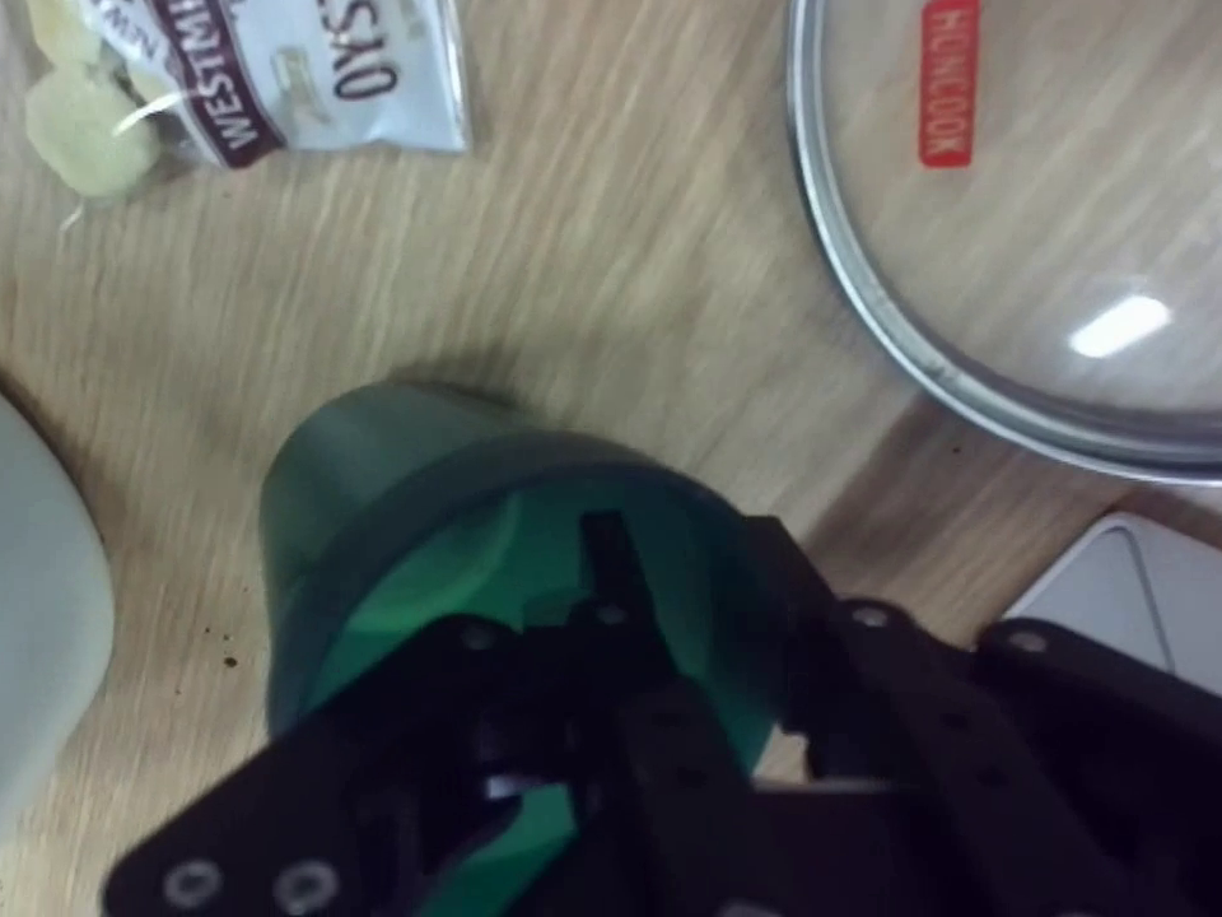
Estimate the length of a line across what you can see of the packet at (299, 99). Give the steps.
Real size: about 7.9 cm
Opposite edges: (26, 99), (463, 99)
Apparent size = 463 - 26 = 437 px
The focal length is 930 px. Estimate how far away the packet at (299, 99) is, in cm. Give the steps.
Distance = focal length * real size / apparent size = 930 * 7.9 / 437 = 16.8 cm
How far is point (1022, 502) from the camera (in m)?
0.203
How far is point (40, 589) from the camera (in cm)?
18.4
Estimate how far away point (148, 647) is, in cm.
25.6
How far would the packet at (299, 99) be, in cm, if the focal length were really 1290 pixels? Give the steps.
Distance = focal length * real size / apparent size = 1290 * 7.9 / 437 = 23.3 cm
